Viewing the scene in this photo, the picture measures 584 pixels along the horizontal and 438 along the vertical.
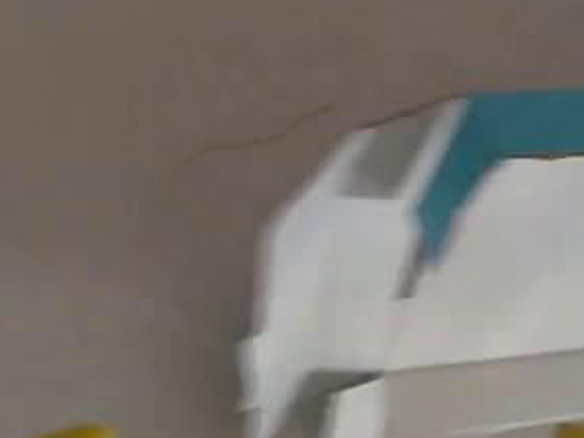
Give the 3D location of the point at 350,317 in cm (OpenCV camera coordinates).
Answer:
(1.8, 3.0, 25.0)

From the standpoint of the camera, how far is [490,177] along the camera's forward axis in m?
0.175

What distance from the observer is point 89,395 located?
10.67 inches

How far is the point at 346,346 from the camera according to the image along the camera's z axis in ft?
0.877

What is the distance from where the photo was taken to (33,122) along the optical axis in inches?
11.51

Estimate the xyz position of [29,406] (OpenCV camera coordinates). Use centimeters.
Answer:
(-8.4, 6.0, 26.7)

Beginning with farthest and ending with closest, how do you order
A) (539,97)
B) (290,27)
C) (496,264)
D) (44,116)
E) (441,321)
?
(290,27) > (44,116) > (441,321) > (496,264) > (539,97)

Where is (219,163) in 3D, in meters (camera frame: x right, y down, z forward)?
(-0.027, -0.021, 0.299)

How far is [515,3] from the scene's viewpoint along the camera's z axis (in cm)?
34.1

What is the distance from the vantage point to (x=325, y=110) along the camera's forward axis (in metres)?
0.313

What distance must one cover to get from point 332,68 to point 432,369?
0.397 ft

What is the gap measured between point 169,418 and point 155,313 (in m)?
0.035

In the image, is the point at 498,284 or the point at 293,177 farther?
the point at 293,177

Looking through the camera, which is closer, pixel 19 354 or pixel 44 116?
pixel 19 354

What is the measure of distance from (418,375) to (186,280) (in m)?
0.089

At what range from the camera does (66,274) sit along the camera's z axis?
280mm

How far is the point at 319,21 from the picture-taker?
322mm

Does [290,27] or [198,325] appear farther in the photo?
[290,27]

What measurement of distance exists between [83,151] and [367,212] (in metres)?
0.134

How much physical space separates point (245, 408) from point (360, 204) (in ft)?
0.363

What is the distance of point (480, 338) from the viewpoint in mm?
279

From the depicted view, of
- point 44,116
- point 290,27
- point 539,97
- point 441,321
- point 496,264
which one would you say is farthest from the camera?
point 290,27

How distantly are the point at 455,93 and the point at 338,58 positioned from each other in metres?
0.050
